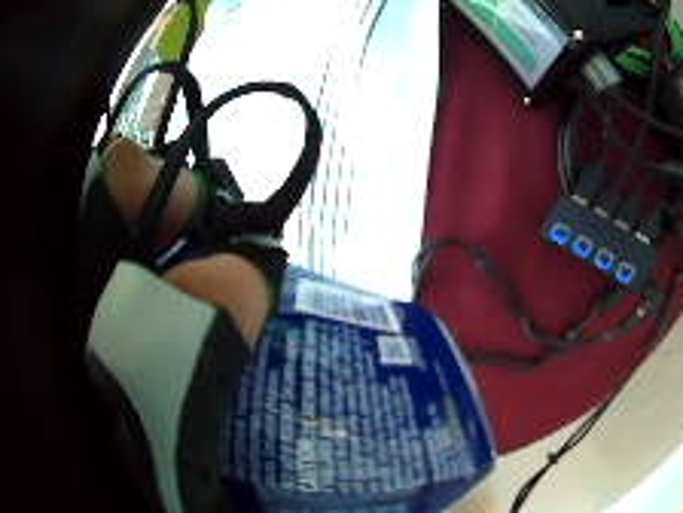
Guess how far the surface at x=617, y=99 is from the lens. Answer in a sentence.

It's about 1.9 in away.

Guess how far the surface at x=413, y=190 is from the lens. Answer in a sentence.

It's about 7.2 in away.

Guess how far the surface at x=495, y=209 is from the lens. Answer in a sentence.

It's about 6.3 in away.

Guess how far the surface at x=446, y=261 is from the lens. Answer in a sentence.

It's about 7.3 in away.

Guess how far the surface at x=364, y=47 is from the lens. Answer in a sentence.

It's about 6.7 in away.

